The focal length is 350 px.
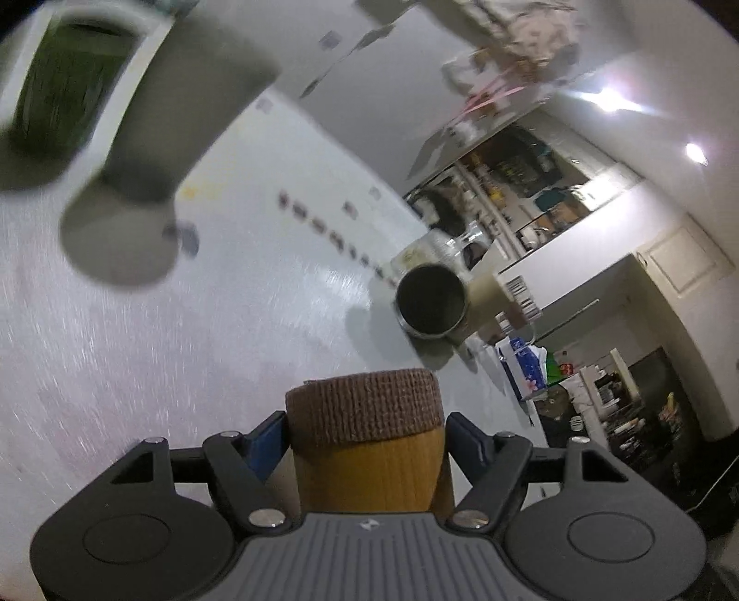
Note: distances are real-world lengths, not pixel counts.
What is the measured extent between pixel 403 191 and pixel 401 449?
1357 millimetres

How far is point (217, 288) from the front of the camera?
202mm

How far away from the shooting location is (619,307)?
184.9 centimetres

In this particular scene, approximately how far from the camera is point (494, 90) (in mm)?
963

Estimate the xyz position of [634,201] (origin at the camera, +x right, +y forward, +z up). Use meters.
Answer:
(1.681, 1.571, 0.857)

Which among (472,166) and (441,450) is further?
(472,166)

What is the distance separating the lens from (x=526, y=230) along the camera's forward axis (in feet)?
7.265

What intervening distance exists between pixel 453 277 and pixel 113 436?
0.341m

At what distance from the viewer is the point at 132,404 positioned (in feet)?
0.415

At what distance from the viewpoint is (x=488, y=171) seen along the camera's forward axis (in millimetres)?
3170

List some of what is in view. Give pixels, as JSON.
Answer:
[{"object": "green cup", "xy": [65, 93]}]

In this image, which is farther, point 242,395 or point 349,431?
point 242,395

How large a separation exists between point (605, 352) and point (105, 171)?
2.472 metres

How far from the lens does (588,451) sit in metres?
0.082

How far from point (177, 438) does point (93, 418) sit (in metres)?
0.042

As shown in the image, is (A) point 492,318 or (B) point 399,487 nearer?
(B) point 399,487

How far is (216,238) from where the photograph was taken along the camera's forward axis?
22.2cm

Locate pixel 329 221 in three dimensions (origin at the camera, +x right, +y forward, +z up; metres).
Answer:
(-0.045, 0.381, 0.133)
